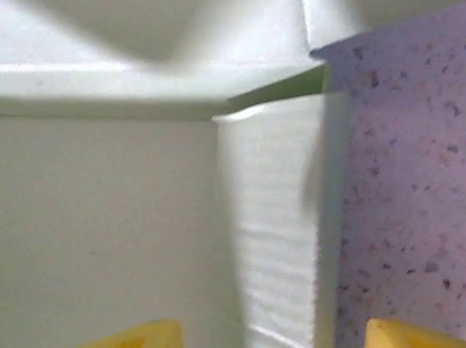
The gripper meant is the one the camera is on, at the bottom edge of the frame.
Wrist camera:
| offset to the box near 97,129, gripper frame (mm; positive means left and up and forward) | (+52, +11, +72) |
